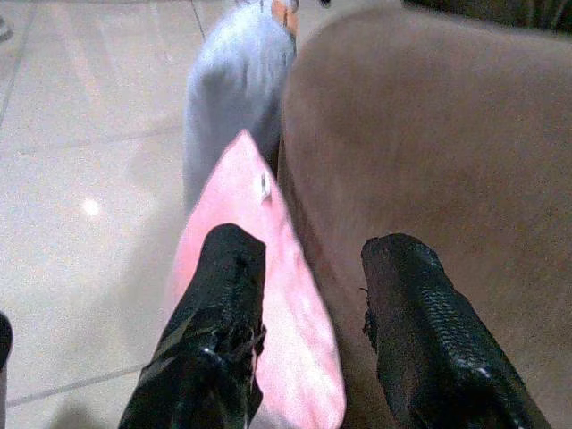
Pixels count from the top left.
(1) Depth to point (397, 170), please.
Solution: around 264 millimetres
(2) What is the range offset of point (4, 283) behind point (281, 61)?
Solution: around 192 millimetres
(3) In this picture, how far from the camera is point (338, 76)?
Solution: around 347 millimetres
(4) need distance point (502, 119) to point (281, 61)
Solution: around 278 millimetres
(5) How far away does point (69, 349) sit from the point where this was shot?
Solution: around 585 millimetres
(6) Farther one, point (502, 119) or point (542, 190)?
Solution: point (502, 119)
